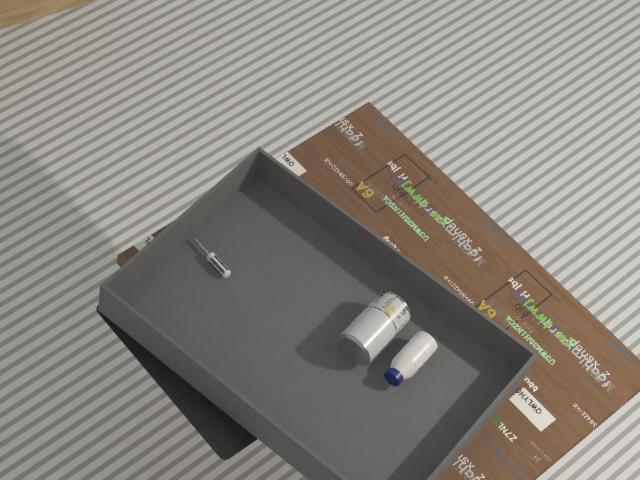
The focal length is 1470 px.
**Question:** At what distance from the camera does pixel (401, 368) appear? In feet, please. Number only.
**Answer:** 7.9

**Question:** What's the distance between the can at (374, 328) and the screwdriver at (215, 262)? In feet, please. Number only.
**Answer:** 1.0

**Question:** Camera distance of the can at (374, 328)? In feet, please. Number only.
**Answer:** 7.9

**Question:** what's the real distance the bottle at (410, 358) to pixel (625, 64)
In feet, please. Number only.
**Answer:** 5.5

